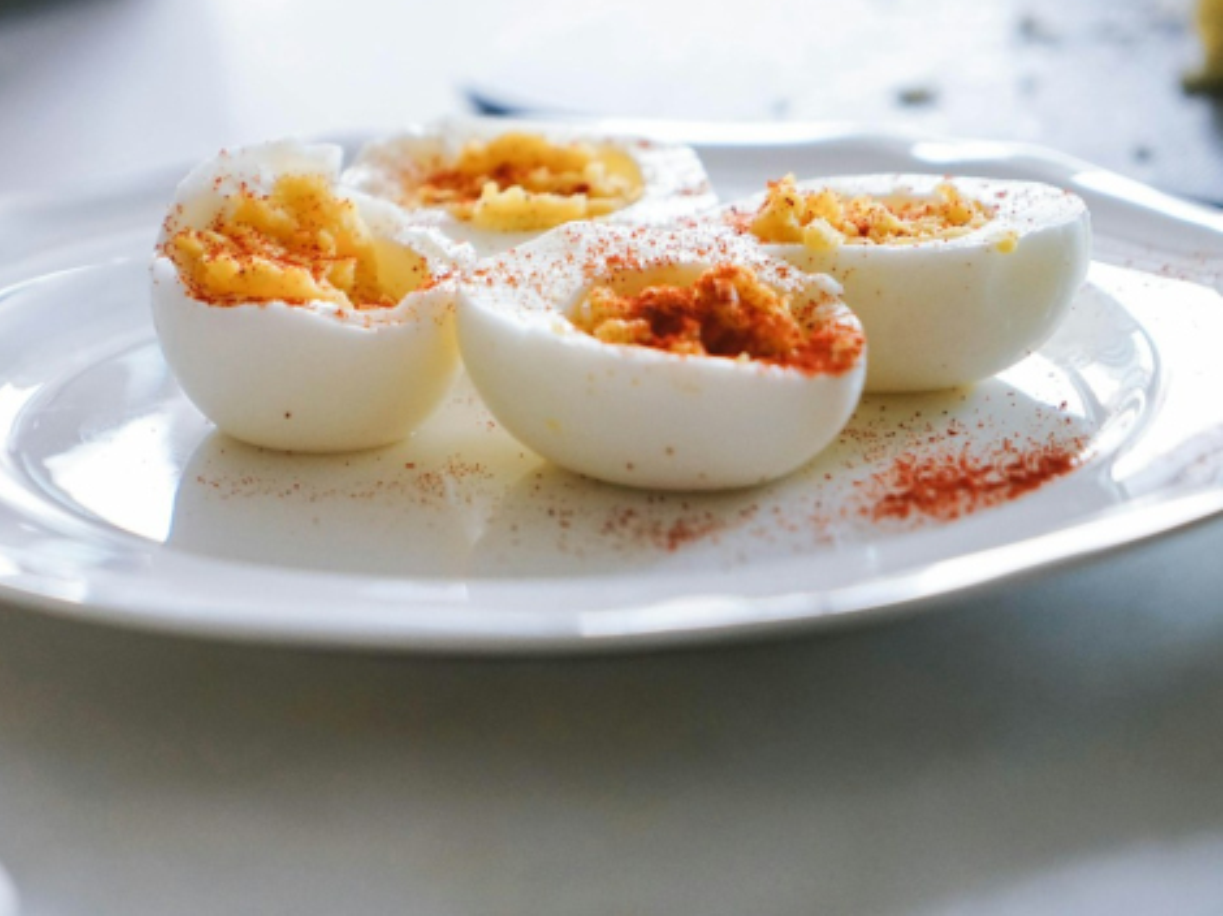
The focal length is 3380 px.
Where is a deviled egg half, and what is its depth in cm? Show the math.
Location: (659, 357)
Opposite edges: (456, 326), (857, 383)
Size in pixels = sqrt((857 - 456)^2 + (383 - 326)^2) = 405 px
Real size: about 5.1 cm
Depth = focal length * real size / size in pixels = 3380 * 5.1 / 405 = 42.6 cm
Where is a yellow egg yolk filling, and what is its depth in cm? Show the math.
Location: (716, 321)
Opposite edges: (578, 300), (862, 342)
Size in pixels = sqrt((862 - 578)^2 + (342 - 300)^2) = 287 px
Real size: about 3.7 cm
Depth = focal length * real size / size in pixels = 3380 * 3.7 / 287 = 43.6 cm
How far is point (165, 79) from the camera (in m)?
0.61
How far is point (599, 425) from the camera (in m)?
0.42
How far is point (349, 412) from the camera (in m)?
0.44
